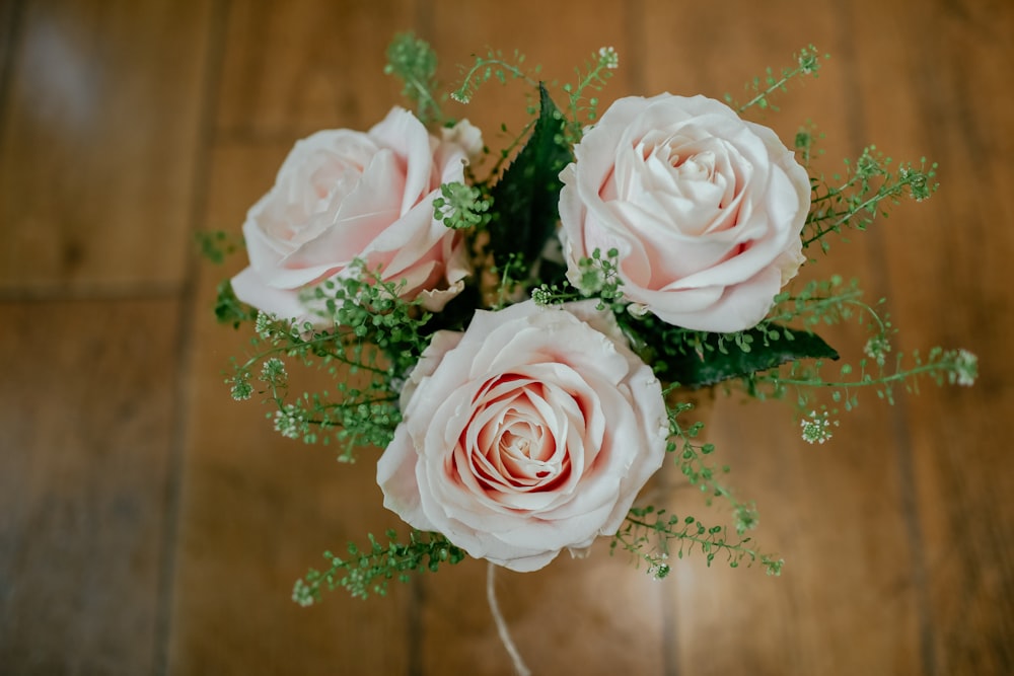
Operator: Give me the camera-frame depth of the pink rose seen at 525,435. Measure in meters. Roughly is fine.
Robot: 0.36
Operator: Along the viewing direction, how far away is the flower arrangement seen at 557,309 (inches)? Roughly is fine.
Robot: 14
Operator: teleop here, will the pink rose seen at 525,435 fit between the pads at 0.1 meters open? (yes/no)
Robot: Yes.
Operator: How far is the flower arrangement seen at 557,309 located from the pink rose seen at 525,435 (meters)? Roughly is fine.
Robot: 0.04
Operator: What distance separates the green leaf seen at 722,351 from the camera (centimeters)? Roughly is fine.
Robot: 37
